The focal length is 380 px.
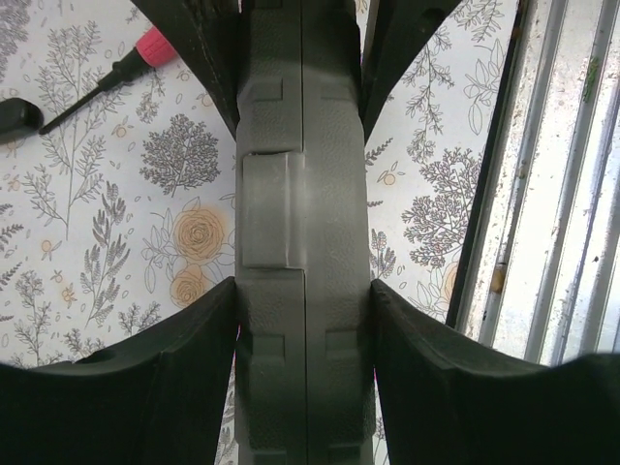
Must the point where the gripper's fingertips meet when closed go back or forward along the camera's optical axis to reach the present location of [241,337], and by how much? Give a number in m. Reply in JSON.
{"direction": "back", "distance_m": 0.020}

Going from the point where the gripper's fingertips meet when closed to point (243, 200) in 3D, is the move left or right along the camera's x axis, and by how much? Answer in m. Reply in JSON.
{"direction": "left", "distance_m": 0.020}

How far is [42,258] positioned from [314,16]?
0.915 feet

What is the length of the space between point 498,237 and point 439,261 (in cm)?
4.0

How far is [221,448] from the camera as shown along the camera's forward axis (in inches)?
10.53

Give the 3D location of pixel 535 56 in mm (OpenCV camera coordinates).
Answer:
(145, -117, 242)

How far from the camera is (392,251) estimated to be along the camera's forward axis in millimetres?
253

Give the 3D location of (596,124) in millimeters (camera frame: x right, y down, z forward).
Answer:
(180, -71, 236)

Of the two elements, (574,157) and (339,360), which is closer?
(339,360)

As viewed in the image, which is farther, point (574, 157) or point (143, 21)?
point (143, 21)

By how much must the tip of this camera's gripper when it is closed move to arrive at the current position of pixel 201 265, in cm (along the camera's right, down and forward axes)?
(-7.6, 0.2, 12.3)

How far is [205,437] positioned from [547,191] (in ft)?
0.794

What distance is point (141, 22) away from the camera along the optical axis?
0.283m

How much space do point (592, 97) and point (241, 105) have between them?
0.229 meters

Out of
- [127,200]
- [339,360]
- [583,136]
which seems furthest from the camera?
[127,200]

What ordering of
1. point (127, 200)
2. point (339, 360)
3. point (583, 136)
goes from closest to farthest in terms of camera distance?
point (339, 360)
point (583, 136)
point (127, 200)

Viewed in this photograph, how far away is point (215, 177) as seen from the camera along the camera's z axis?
0.272 m

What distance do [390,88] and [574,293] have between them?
19.3cm

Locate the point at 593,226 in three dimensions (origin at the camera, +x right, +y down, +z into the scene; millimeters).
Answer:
(177, -7, 234)

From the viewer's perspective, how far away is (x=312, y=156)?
5.18 inches

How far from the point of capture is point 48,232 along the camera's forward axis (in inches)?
11.46

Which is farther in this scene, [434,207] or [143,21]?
[143,21]

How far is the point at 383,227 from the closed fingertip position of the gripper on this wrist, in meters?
0.120

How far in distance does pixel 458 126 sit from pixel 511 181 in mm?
49

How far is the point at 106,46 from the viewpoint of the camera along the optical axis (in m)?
0.287

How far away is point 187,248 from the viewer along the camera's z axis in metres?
0.274

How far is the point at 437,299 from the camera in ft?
0.814
